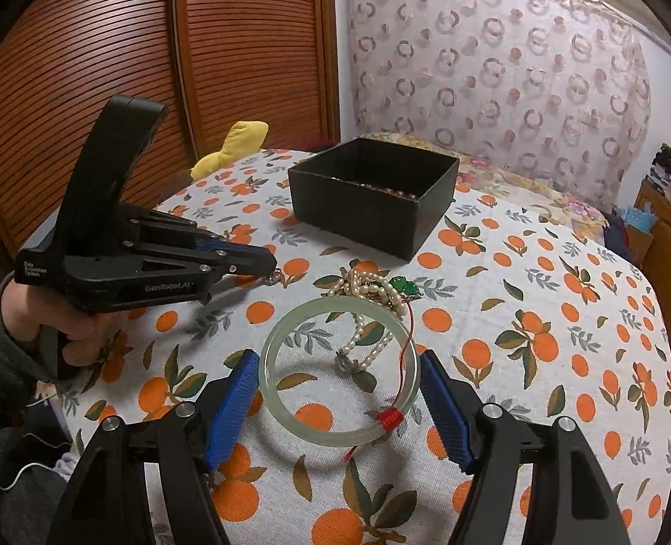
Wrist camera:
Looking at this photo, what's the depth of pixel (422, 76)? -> Its depth is about 62.4 in.
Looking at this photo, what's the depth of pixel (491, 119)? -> Its depth is about 59.3 in.
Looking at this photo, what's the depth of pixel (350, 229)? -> Its depth is about 9.5 in.
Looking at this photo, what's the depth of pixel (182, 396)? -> Its depth is about 5.7 in.
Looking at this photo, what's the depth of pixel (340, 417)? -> Its depth is about 5.3 in.
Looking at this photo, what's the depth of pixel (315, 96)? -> Its depth is about 44.3 in.
